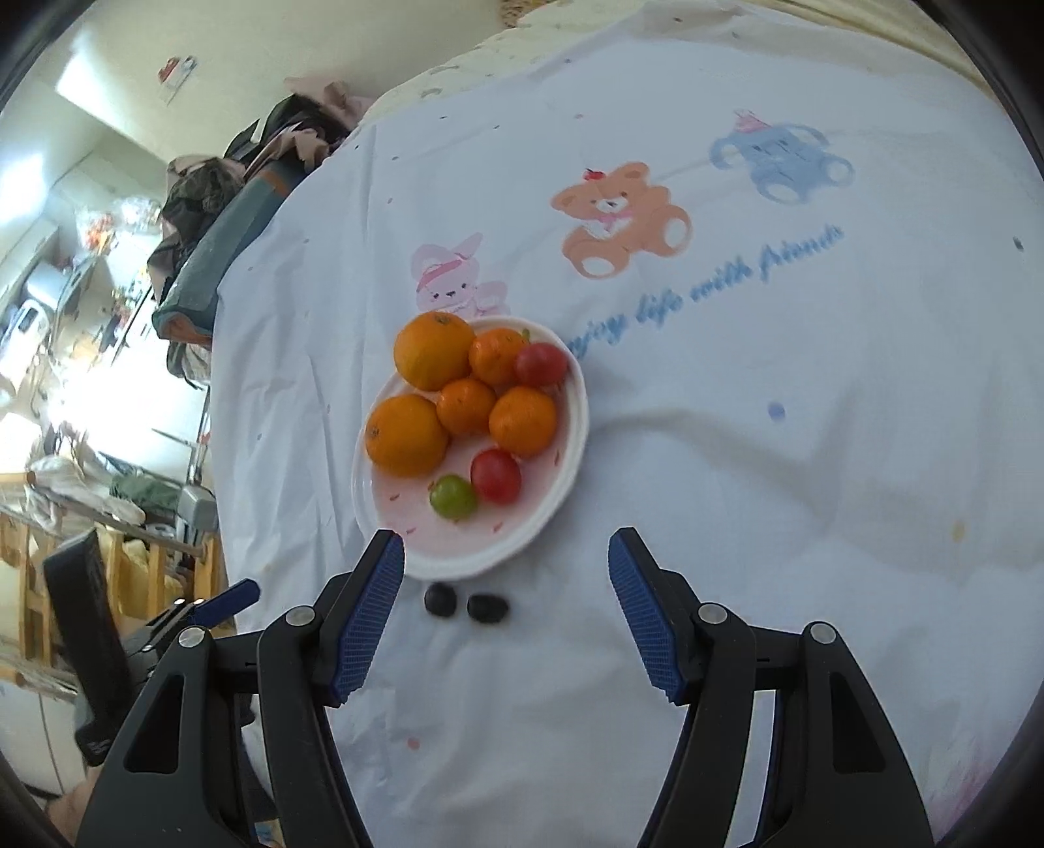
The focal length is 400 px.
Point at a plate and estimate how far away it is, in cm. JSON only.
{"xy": [444, 548], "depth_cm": 26.1}
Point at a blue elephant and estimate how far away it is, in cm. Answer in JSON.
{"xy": [788, 166], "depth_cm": 20.7}
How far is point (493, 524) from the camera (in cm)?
25.6
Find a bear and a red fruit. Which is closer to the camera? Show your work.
Bear: pixel (628, 216), depth ≈ 27.6 cm
Red fruit: pixel (494, 469), depth ≈ 24.8 cm
Comparison: 24.8 < 27.6
Closer: red fruit
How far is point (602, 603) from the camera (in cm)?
19.7
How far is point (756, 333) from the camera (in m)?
0.199
